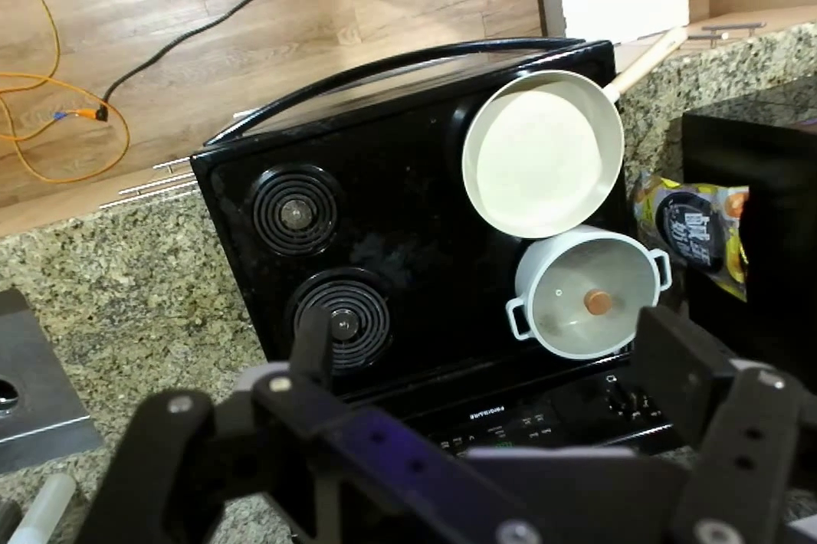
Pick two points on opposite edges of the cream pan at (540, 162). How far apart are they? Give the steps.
Real span ≈ 23.3 cm
Opposite edges: (503, 86), (623, 145)
Span in the image = √((623 - 503)² + (145 - 86)²) = 134 px
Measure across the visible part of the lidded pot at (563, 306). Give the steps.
Real span ≈ 24.0 cm
Opposite edges: (561, 357), (611, 232)
Span in the image = √((611 - 561)² + (357 - 232)²) = 135 px
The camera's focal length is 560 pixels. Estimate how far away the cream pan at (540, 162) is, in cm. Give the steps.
Distance from the camera = focal length · real span / span in the image = 560 · 23.3 / 134 = 97.4 cm
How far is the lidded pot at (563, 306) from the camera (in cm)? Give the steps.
Distance from the camera = focal length · real span / span in the image = 560 · 24.0 / 135 = 99.6 cm
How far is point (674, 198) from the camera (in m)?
1.006
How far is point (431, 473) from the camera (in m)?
0.083
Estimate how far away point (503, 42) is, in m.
1.022
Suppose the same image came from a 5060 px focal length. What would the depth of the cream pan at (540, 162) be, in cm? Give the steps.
Distance from the camera = focal length · real span / span in the image = 5060 · 23.3 / 134 = 879.8 cm
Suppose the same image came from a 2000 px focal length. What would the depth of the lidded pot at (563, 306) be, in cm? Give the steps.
Distance from the camera = focal length · real span / span in the image = 2000 · 24.0 / 135 = 355.6 cm
